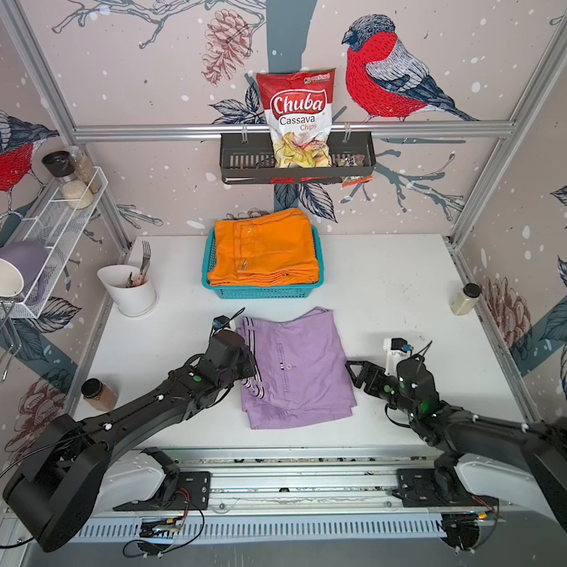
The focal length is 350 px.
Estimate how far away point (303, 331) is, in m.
0.97
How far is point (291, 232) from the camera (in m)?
1.09
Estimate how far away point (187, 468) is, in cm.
81.5
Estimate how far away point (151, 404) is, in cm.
53.7
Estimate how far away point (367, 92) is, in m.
0.91
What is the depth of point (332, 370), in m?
0.90
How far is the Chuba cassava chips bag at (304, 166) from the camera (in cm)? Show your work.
Edges: (277, 167), (331, 166)
Actual size ≈ 13.9 cm
Size in pixels = √((331 - 277)² + (167 - 166)²) = 54 px
Distance from the camera = focal length · actual size / size in pixels = 350 · 13.9 / 54 = 90.1 cm
